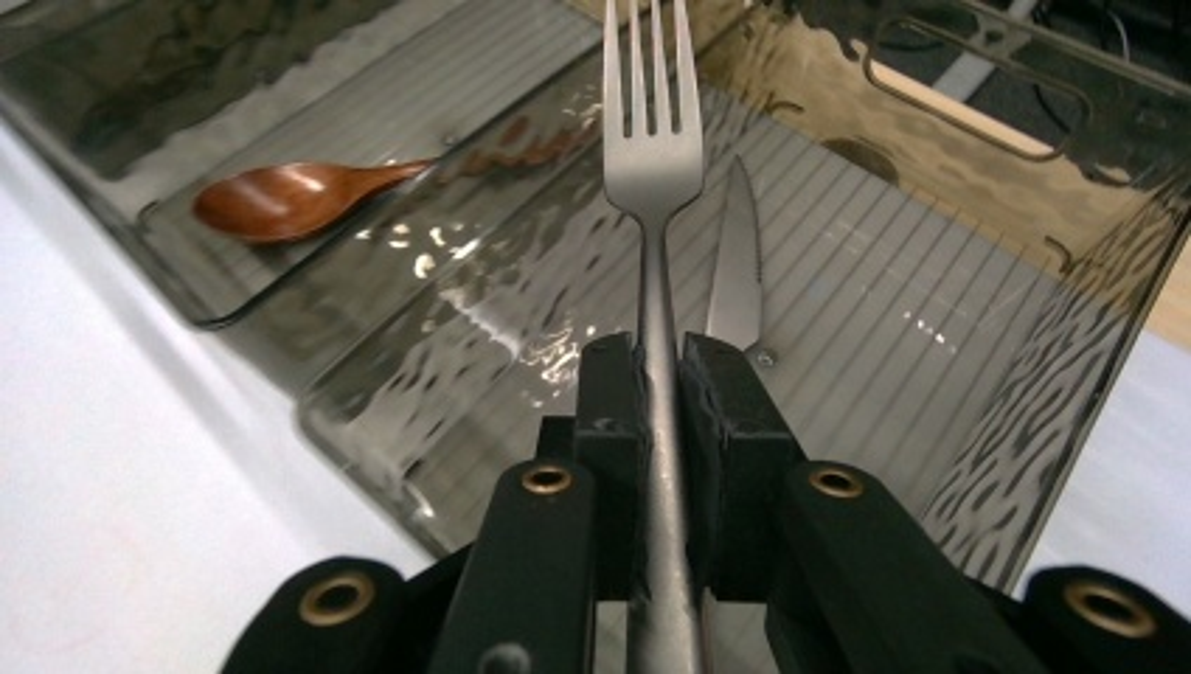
1. How long is the spoon near (271, 203) in actual size? [mm] Digits only.
77
2. Figure out whether the fork near (655, 200) or the knife near (734, 313) is nearer the camera.
fork
3. What's the distance to the spoon near (271, 203) from the camera position? [mm] Digits only.
254
